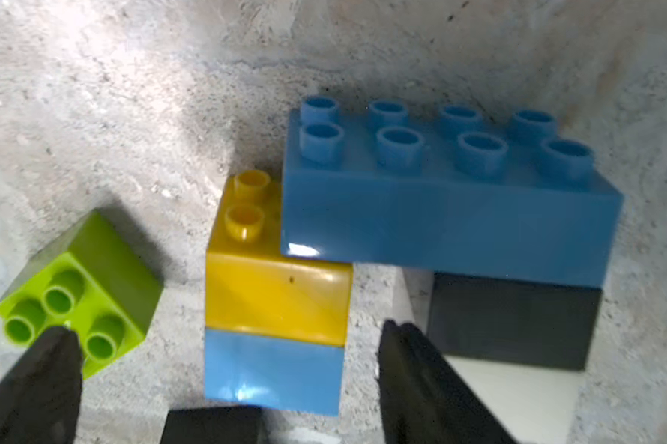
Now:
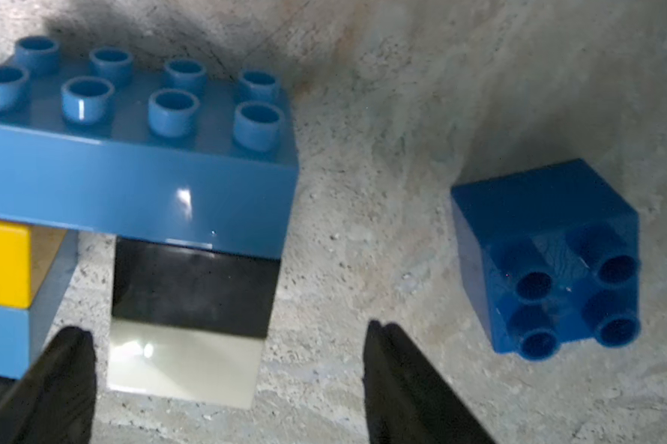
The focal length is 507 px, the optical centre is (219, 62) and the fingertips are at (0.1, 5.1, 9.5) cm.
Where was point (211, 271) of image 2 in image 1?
[528, 310]
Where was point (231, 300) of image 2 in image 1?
[546, 333]
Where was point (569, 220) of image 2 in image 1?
out of view
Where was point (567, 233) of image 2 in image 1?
out of view
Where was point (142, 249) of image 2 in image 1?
[460, 284]
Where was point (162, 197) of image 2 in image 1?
[483, 231]
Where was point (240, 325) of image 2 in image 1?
[557, 358]
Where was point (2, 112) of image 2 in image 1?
[327, 162]
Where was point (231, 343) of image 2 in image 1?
[548, 377]
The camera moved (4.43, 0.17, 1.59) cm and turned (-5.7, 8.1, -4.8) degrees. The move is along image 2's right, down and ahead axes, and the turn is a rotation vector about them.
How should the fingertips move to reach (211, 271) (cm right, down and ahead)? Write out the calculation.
Same point in image 1: (528, 310)
Lens distortion: small
Without the rotation = (528, 310) rotated by (5.7, -8.1, 4.8) degrees = (410, 255)
Disparity in x = 410 - 211 = 199 px
Pixels from centre = 410 - 219 = 191 px
Depth = (focal length * move right - pixels from centre * move ahead) / disparity = (507 * 4.43 - 191 * 1.59) / 199 = (2246.01 - 303.69) / 199 = 1942.32 / 199 = 9.8 cm
Right of the camera ~ -0.2 cm
Down from the camera ~ 3.8 cm
Offset = (right, down, depth) - fingertips = (-0.2, 3.8, 9.8) - (0.1, 5.1, 9.5) = (-0.3, -1.3, 0.3) cm
Is that point where the fingertips would close? maybe
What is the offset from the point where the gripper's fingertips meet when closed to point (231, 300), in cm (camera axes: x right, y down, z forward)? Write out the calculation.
Same point in image 1: (546, 333)
Lens distortion: small
Without the rotation = (546, 333) rotated by (5.7, -8.1, 4.8) degrees = (422, 275)
Disparity in x = 422 - 231 = 191 px
Pixels from centre = 422 - 219 = 203 px
Depth = (focal length * move right - pixels from centre * move ahead) / disparity = (507 * 4.43 - 203 * 1.59) / 191 = (2246.01 - 322.77) / 191 = 1923.24 / 191 = 10.1 cm
Right of the camera ~ 0.2 cm
Down from the camera ~ 4.4 cm
Offset = (right, down, depth) - fingertips = (0.2, 4.4, 10.1) - (0.1, 5.1, 9.5) = (0.1, -0.7, 0.6) cm
Is that point where the fingertips would close? maybe
